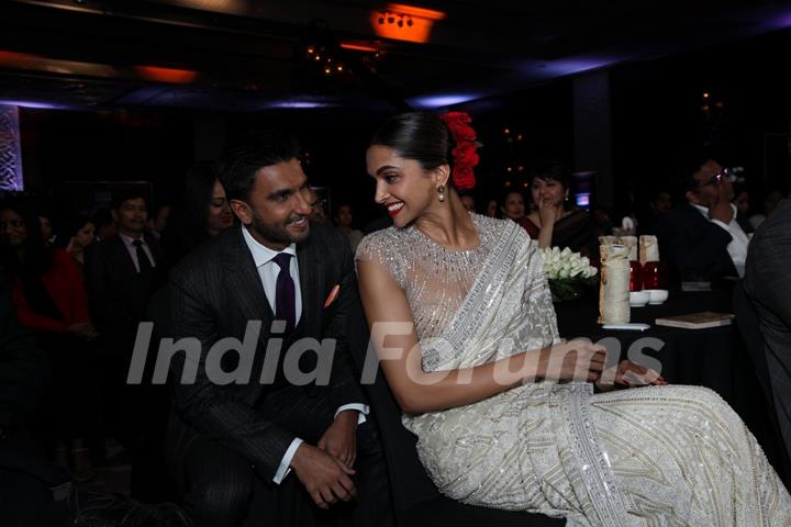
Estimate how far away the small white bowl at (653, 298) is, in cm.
302.9
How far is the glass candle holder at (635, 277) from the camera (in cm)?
304.9
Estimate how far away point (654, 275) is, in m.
3.05
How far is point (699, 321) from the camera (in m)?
2.54
